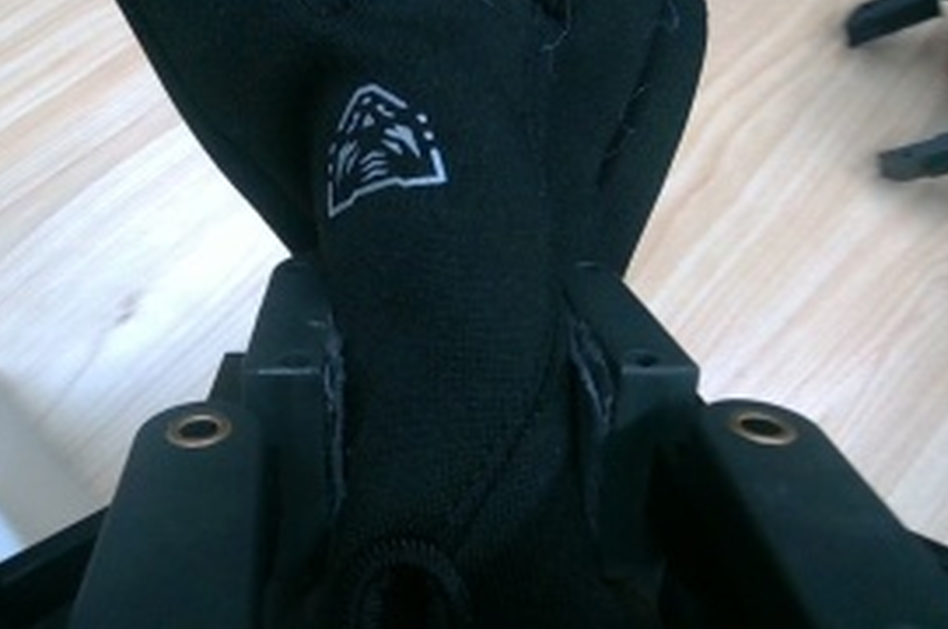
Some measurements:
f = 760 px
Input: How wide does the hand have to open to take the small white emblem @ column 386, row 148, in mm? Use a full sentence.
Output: The width of the small white emblem @ column 386, row 148 is 15mm.
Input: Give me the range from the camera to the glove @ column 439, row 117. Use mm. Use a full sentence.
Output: Relative to the camera, the glove @ column 439, row 117 sits at a depth of 97mm.
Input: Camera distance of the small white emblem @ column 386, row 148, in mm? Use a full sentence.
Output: The small white emblem @ column 386, row 148 is at a depth of 96mm.
